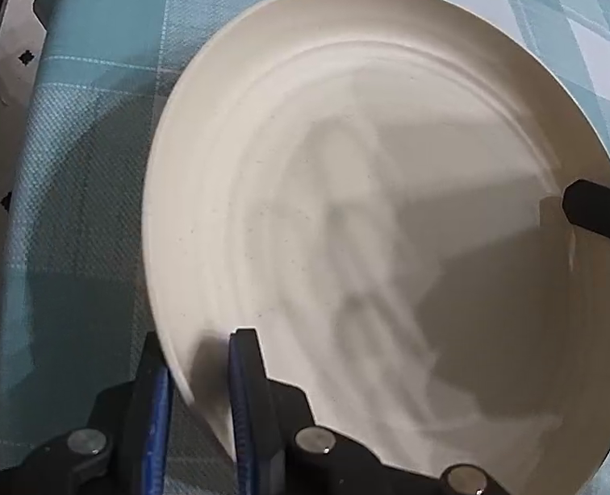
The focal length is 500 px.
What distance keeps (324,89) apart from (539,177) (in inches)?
4.02

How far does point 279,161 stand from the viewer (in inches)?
5.95

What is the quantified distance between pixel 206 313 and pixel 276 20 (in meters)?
0.091

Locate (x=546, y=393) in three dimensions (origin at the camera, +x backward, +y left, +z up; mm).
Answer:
(-173, -97, -57)

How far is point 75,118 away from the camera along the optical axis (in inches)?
6.41

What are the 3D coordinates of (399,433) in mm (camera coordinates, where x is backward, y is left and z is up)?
(-149, -32, -59)

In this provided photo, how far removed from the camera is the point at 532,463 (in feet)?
0.513

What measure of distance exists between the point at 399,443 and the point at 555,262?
10.0cm

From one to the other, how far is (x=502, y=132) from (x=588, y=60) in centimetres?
20.9

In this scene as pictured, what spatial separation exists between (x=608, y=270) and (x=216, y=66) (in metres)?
0.172

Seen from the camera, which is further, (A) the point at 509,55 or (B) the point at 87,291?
(A) the point at 509,55

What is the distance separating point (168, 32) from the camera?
0.614ft

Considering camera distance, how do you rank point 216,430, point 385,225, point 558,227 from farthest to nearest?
1. point 558,227
2. point 385,225
3. point 216,430

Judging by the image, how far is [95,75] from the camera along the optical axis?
0.170 metres

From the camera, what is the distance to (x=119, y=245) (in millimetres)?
158

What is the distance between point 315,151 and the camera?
6.19 inches

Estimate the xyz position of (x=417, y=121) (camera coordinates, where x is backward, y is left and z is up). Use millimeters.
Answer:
(-174, -42, 45)

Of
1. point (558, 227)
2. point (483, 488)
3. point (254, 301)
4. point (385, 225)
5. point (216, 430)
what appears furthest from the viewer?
point (558, 227)

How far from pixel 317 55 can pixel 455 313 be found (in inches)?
3.94

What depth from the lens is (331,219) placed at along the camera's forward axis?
15.7cm

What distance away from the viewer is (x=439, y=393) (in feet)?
0.522

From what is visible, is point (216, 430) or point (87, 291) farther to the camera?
point (87, 291)

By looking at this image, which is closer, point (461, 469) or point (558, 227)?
point (461, 469)
